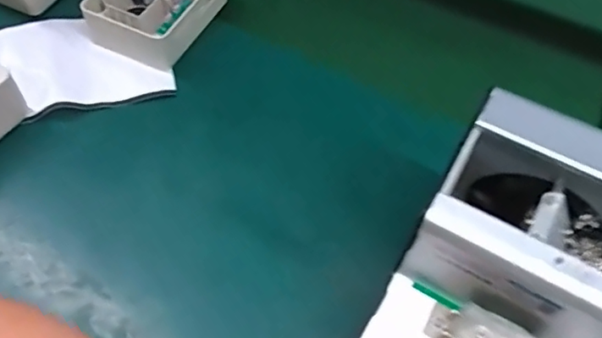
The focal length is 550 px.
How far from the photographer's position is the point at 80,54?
572mm

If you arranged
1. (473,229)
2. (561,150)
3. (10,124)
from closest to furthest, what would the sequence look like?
(473,229)
(561,150)
(10,124)

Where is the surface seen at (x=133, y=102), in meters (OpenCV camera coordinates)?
(-0.167, -0.066, 0.532)

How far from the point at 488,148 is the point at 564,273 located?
0.309ft

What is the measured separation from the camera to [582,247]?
0.393 m

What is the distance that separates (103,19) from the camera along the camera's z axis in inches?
21.37

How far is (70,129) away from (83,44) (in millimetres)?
119

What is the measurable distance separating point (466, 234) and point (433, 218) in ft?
0.062

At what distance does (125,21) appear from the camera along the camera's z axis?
54.0 centimetres

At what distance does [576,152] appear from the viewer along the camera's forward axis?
1.171 feet

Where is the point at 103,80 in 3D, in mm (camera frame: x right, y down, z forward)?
(-213, -96, 572)

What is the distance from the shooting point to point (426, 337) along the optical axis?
0.351 m

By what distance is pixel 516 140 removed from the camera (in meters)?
0.362

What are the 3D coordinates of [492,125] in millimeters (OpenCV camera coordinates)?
(120, -28, 362)

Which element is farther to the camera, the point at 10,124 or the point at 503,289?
the point at 10,124

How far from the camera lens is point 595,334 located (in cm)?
34.8

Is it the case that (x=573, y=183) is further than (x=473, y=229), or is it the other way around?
(x=573, y=183)

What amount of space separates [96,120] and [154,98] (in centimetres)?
6.1

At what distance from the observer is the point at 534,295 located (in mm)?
318

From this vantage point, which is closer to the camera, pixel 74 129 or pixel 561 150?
pixel 561 150

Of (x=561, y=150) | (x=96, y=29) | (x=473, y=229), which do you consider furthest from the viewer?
(x=96, y=29)

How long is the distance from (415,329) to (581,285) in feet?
0.313

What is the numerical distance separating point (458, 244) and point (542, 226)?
0.183ft
